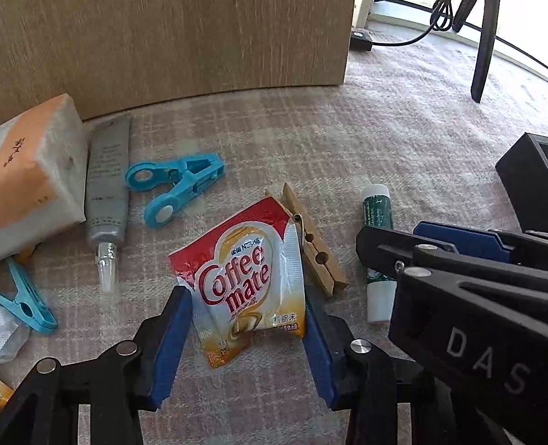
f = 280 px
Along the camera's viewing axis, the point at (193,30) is 13.7 cm out.
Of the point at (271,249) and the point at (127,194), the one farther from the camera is the point at (127,194).
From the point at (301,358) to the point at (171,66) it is 18.2 cm.
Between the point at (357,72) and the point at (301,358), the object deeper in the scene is the point at (357,72).
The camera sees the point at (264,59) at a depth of 16.5 cm.
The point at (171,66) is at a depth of 15.3 cm.
